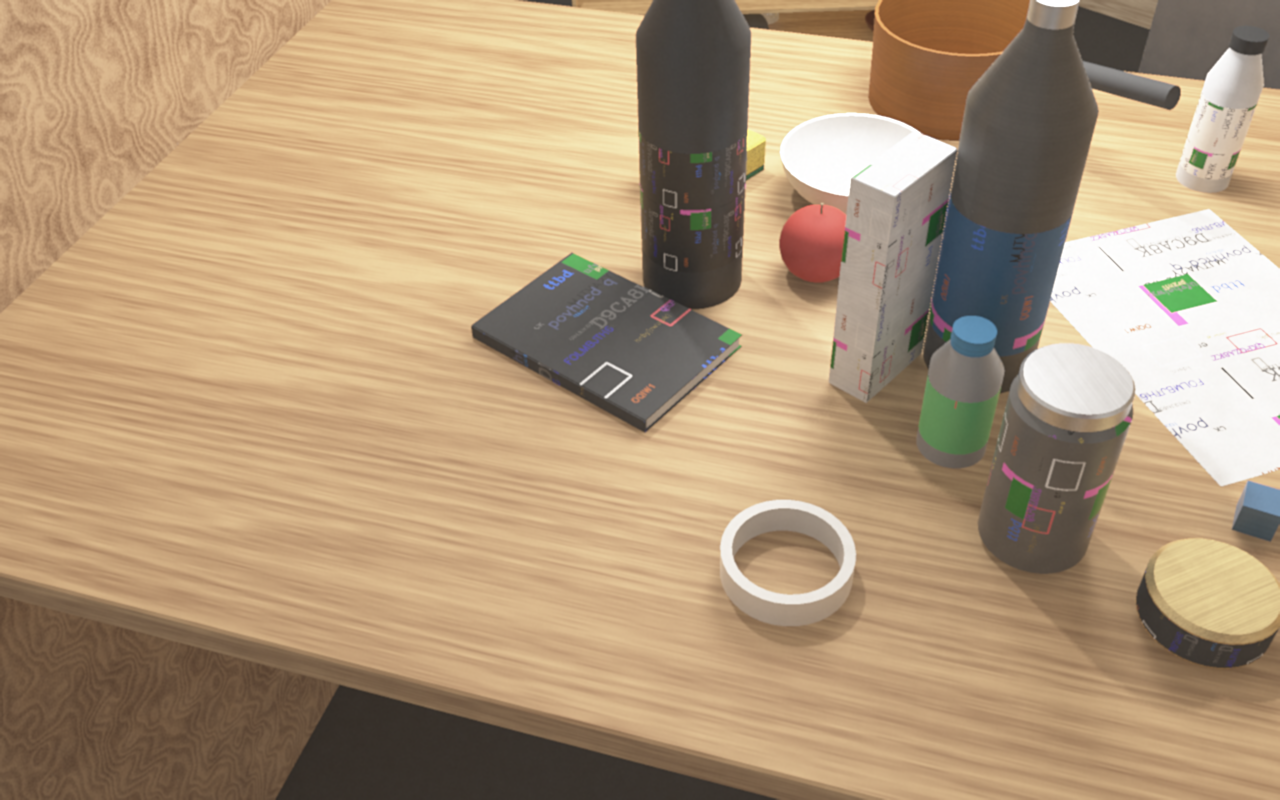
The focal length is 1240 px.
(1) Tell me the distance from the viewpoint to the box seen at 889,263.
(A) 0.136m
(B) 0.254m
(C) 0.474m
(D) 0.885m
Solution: D
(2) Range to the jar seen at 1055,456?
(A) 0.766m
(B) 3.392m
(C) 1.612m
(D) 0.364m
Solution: A
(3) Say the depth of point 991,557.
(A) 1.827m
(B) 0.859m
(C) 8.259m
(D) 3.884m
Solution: B
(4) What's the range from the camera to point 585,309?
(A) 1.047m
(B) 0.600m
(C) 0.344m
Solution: A
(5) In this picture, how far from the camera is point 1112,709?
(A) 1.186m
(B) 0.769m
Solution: B
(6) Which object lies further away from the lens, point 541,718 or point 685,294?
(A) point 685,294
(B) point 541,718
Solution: A
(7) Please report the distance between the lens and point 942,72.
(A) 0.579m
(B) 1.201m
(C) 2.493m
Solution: B
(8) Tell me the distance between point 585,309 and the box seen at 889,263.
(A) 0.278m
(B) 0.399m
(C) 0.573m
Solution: A
